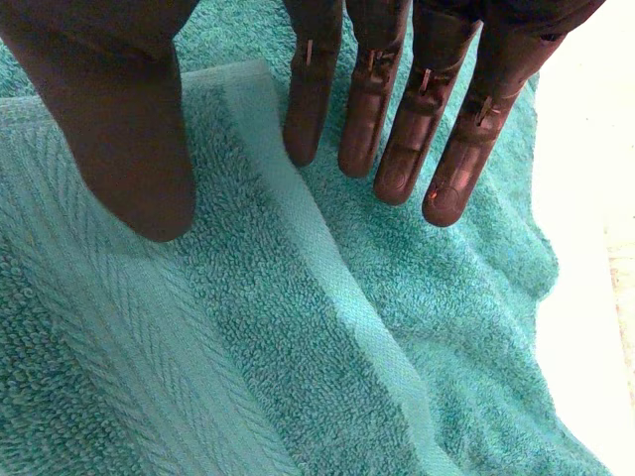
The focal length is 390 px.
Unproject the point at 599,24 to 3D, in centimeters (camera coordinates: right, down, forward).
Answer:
(48.3, -35.7, 65.6)

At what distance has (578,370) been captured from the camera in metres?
0.420

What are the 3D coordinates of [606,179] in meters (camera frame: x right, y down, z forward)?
(0.437, -0.082, 0.578)

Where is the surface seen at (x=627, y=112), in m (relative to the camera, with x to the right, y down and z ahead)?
(0.473, -0.185, 0.584)

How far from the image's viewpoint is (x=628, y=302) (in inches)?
20.31

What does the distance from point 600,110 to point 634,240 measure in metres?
0.221

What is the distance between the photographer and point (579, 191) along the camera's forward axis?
0.534 m

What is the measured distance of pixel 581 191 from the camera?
1.761 feet

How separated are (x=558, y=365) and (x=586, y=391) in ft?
0.212

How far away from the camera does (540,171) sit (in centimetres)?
46.7

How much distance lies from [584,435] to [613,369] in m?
0.118

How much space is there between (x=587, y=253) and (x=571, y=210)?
0.194ft

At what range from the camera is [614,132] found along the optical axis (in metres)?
0.589

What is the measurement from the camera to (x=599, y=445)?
0.416 meters

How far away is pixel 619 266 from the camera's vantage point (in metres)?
0.534

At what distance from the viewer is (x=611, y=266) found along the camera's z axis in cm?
54.1
